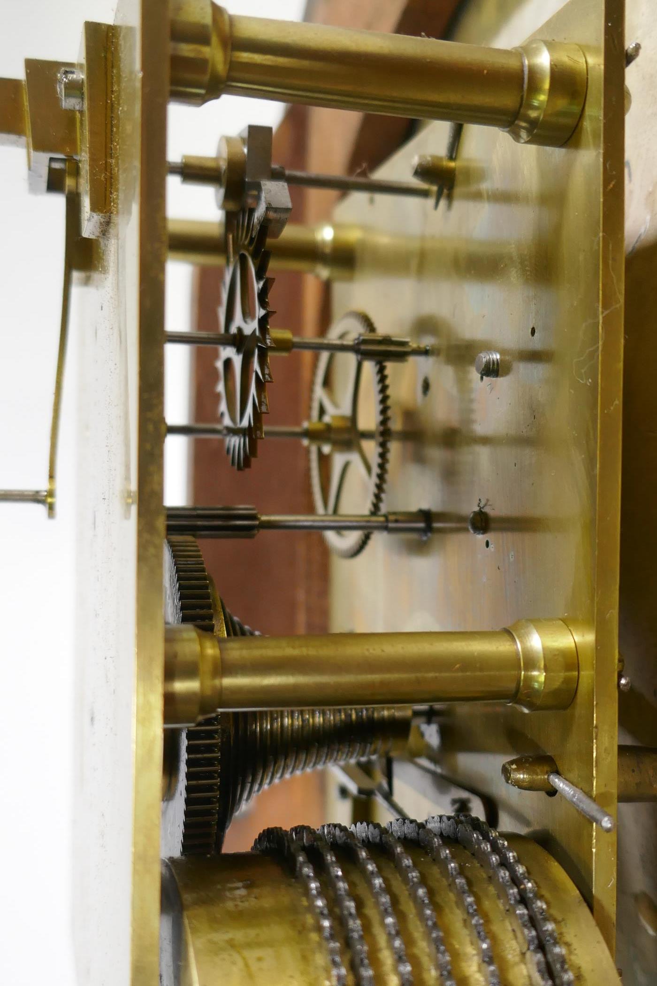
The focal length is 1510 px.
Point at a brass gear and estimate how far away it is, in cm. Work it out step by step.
Position in the image: (247, 334)
Edge pixels: (241, 468), (247, 208)
Size in pixels = sqrt((247 - 241)**2 + (468 - 208)**2) = 260 px
True size ~ 3.8 cm
Depth = focal length * true size / size in pixels = 1510 * 3.8 / 260 = 22.1 cm
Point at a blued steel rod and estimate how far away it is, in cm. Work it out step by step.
Position in the image: (311, 521)
Edge pixels: (166, 521), (485, 525)
Size in pixels = sqrt((485 - 166)**2 + (525 - 521)**2) = 319 px
True size ~ 4.8 cm
Depth = focal length * true size / size in pixels = 1510 * 4.8 / 319 = 22.7 cm
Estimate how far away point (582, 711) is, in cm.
17.8
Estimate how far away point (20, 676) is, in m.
0.255
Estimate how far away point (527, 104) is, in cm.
18.3
